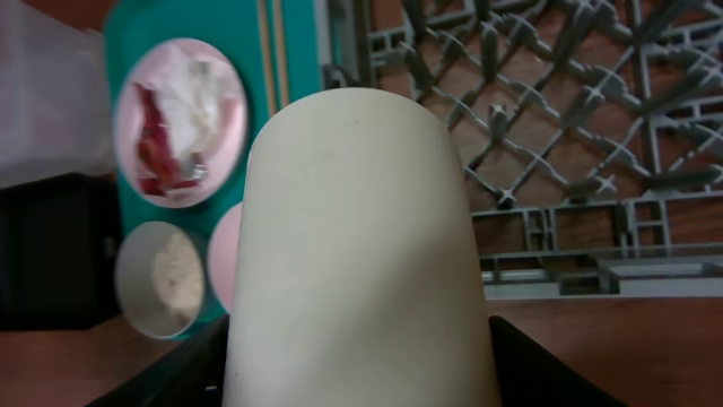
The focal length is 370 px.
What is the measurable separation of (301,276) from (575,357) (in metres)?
0.302

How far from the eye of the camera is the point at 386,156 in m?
0.083

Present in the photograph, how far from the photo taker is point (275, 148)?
0.296 ft

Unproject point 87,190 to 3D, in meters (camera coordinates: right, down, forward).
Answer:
(-0.323, -0.014, 0.434)

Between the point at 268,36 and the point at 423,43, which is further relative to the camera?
the point at 268,36

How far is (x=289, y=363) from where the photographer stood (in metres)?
0.067

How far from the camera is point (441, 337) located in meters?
0.071

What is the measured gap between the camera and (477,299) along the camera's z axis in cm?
8.4

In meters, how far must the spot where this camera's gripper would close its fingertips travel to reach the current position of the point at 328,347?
0.030

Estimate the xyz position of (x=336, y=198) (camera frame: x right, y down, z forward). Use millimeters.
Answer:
(-5, -1, 78)

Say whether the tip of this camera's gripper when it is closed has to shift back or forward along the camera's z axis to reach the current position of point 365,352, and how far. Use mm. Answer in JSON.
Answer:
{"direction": "back", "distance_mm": 29}

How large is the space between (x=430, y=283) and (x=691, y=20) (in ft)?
1.041

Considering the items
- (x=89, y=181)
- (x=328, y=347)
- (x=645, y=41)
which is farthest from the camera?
(x=89, y=181)

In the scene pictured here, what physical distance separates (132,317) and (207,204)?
142 millimetres

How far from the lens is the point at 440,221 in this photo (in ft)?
0.273

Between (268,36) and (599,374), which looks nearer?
(599,374)

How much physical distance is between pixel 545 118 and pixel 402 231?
26.6cm

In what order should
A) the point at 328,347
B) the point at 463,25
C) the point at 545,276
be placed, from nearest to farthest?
the point at 328,347 < the point at 545,276 < the point at 463,25

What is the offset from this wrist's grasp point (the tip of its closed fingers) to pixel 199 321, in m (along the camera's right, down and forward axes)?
(-0.176, 0.098, 0.311)

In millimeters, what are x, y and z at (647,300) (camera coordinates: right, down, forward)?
(216, 73, 271)

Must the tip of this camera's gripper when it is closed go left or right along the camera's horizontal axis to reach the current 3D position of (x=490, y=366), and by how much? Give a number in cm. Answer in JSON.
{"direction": "right", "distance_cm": 2.9}

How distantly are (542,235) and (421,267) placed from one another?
249 millimetres

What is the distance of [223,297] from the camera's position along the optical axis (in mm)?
347

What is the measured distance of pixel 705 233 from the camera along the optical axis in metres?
0.251

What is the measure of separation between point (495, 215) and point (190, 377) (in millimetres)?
280

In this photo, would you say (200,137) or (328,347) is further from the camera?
(200,137)

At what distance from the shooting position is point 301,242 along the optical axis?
76 millimetres
